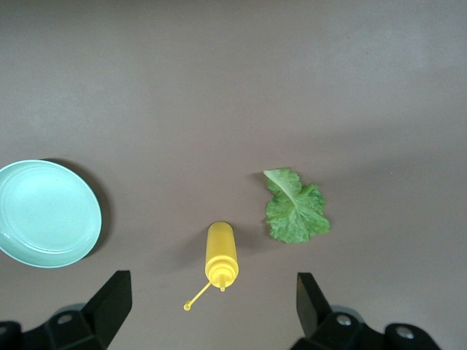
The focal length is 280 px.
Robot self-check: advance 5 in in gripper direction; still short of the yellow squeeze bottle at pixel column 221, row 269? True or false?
true
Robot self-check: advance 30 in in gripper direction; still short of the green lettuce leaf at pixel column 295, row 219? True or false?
false
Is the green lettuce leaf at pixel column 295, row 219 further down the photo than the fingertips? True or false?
false
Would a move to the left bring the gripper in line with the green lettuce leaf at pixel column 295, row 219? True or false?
false
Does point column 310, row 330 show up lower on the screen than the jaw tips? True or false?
true
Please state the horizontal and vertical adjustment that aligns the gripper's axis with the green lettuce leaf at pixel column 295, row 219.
right by 5.0 in / down by 2.4 in
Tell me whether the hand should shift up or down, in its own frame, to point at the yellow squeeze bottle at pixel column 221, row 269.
down
